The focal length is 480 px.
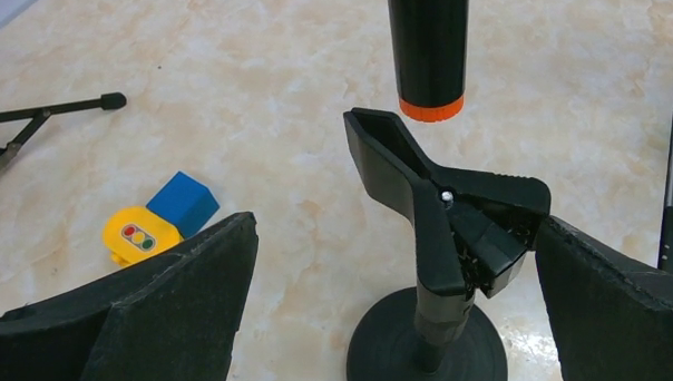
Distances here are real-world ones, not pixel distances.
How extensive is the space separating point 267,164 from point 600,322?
0.365 m

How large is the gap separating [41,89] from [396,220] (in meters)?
0.386

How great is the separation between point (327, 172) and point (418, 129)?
9.4cm

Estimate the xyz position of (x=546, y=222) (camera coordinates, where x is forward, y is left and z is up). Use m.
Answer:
(0.135, -0.061, -0.009)

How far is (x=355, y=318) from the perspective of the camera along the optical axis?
0.360m

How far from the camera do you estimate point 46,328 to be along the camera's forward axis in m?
0.070

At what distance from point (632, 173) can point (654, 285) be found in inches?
14.63

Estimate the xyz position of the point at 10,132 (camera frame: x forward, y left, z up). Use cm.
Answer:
(48.8, 30.7, 5.6)

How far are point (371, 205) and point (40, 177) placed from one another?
0.971 feet

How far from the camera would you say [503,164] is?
16.33 inches

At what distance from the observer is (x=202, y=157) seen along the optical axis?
449 millimetres

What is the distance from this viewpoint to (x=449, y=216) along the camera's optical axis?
145mm

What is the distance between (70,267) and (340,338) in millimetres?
222

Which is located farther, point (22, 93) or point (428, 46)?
point (22, 93)

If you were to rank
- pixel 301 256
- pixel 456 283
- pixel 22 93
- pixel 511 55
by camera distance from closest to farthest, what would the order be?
pixel 456 283 < pixel 301 256 < pixel 511 55 < pixel 22 93

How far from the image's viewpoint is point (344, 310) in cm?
36.4

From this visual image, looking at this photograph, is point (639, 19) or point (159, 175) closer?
point (159, 175)

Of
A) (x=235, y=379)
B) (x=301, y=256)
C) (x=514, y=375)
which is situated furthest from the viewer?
(x=301, y=256)

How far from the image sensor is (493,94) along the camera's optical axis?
45.6 cm

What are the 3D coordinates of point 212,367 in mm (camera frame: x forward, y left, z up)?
(122, 30, -43)

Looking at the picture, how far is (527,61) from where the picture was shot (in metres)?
0.475

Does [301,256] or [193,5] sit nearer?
[301,256]

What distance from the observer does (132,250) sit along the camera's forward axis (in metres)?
0.372
